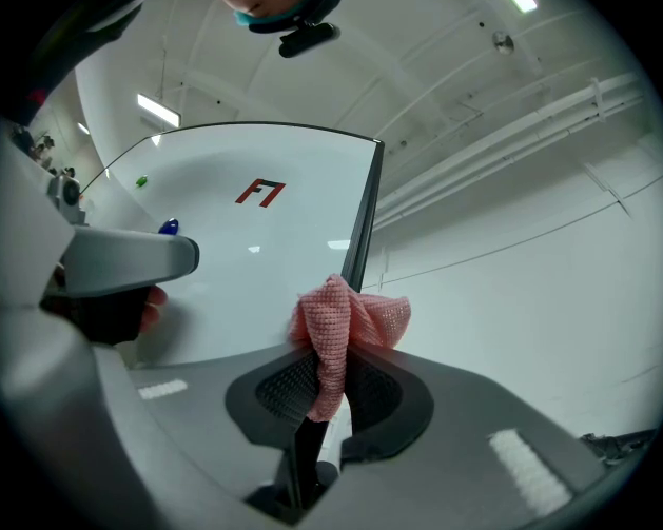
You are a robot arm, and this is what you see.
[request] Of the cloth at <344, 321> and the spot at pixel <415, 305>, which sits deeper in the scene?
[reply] the spot at pixel <415, 305>
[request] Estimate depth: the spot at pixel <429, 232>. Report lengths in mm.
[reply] 1650mm
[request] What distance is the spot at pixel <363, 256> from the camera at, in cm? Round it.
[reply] 16cm
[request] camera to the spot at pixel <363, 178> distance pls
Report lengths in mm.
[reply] 235mm
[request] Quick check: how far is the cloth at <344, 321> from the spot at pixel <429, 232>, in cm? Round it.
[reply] 197cm
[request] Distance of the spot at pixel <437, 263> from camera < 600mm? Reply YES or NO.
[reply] NO
